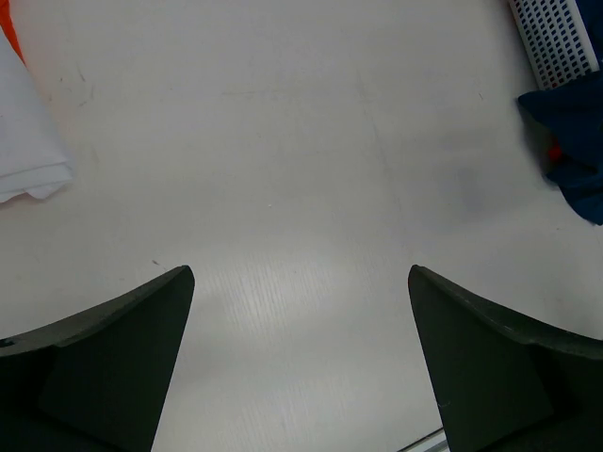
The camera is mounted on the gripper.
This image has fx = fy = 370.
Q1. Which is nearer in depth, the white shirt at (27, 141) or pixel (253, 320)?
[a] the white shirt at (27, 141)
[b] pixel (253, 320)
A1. a

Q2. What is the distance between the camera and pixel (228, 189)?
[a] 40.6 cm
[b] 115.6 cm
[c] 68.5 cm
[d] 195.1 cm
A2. a

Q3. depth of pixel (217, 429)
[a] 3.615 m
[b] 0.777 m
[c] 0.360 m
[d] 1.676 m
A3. c

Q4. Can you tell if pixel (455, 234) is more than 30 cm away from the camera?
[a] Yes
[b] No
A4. a

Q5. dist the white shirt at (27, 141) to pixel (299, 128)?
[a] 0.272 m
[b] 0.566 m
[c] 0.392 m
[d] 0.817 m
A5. a

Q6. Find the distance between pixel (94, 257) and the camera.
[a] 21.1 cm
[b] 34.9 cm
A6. b

